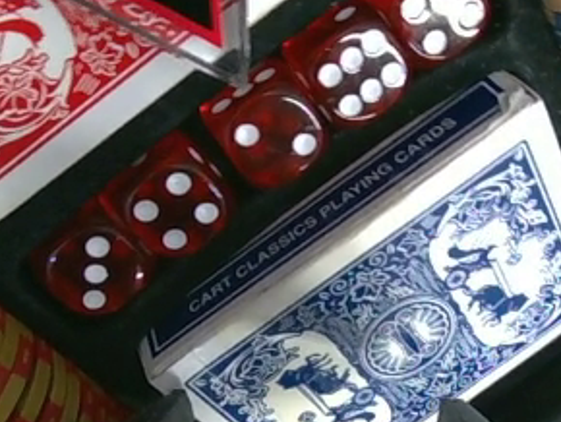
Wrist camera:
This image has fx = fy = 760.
The 3D distance between pixel (x=229, y=55) and the blue card deck at (x=389, y=322) comes to 6.2 centimetres.
The z-distance from the camera to the blue card deck at (x=389, y=322) is 15.1 centimetres.
The camera is separated from pixel (x=310, y=150) by 14.0 centimetres.
